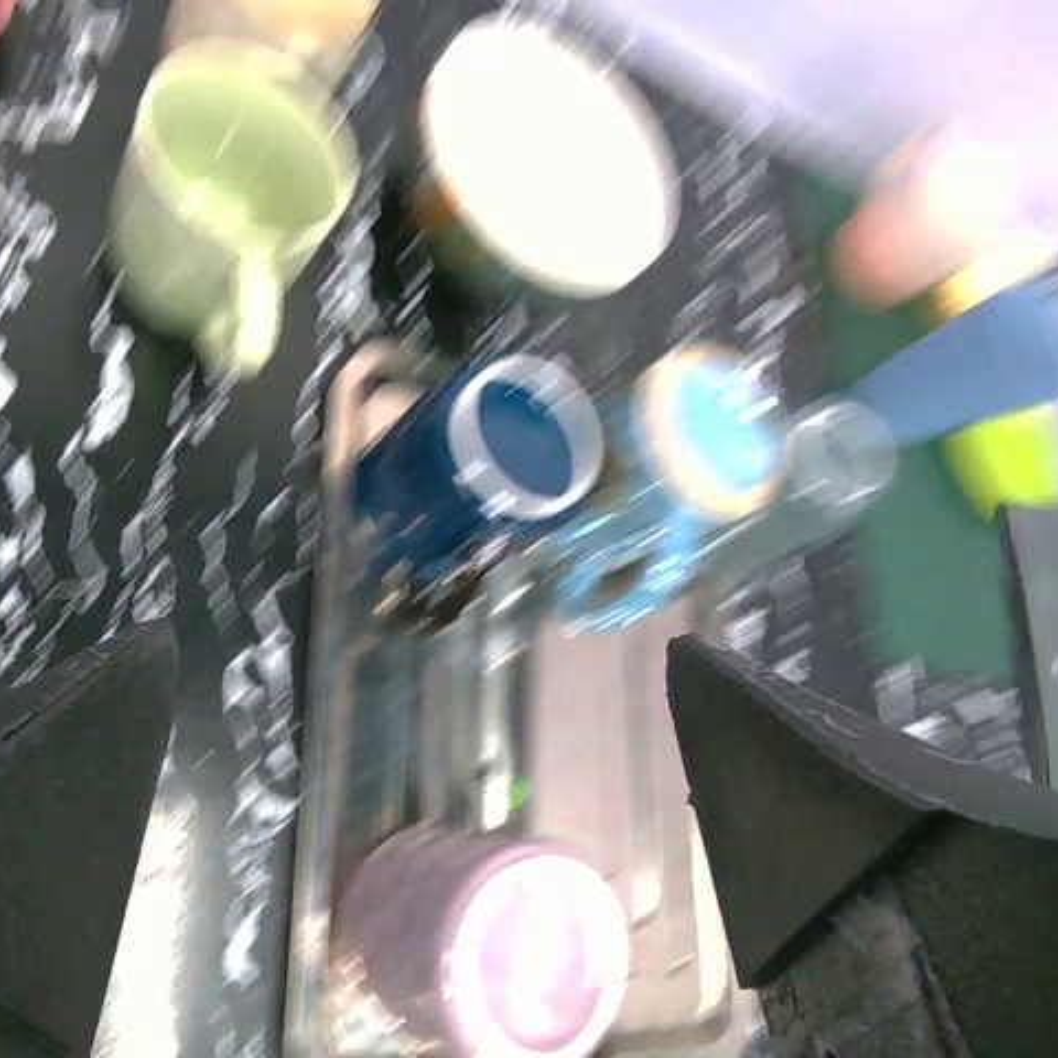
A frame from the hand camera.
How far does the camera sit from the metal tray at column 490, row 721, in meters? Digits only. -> 0.420
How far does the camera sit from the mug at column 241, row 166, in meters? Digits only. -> 0.385
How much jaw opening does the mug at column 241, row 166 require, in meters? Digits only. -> 0.079
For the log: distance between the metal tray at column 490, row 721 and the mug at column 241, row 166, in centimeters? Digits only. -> 28.4
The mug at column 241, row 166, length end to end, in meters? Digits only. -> 0.129
